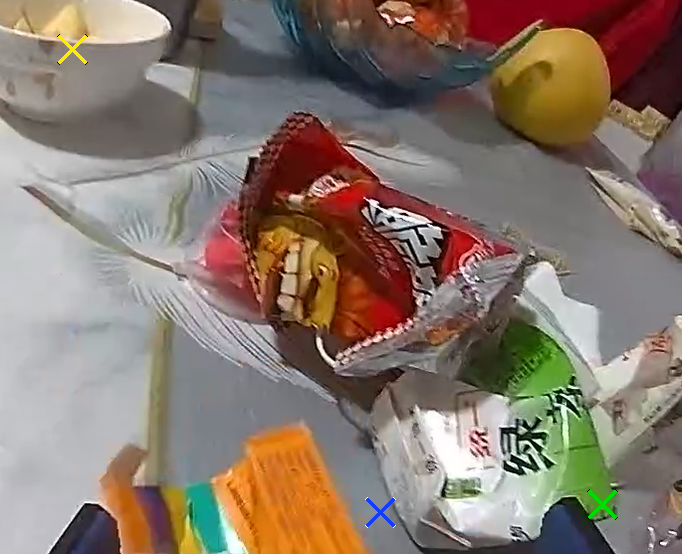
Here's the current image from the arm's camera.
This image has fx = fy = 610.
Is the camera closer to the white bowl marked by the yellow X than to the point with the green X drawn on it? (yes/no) no
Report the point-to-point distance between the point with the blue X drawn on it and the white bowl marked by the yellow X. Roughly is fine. ~25 cm
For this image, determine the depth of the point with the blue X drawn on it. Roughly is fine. ~20 cm
